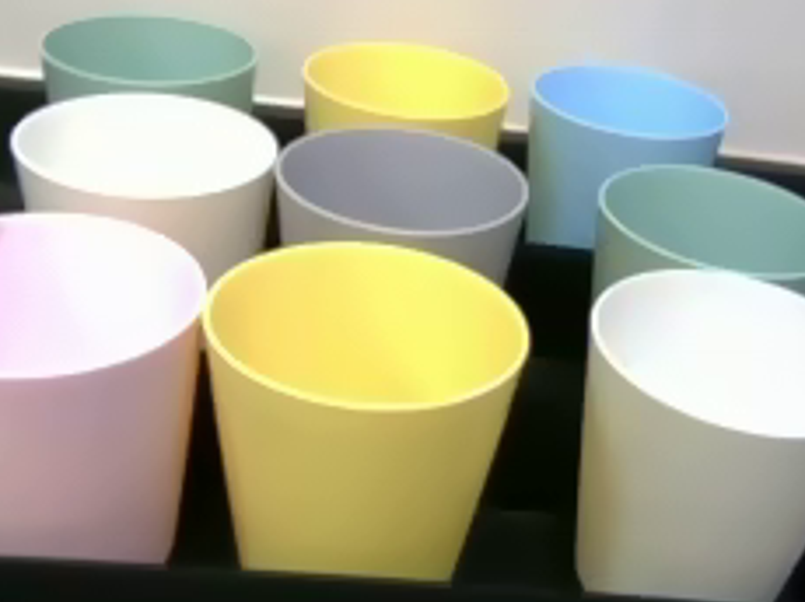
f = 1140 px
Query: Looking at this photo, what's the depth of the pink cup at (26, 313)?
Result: 279 mm
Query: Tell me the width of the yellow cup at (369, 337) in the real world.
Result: 64 mm
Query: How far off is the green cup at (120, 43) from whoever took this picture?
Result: 435 mm
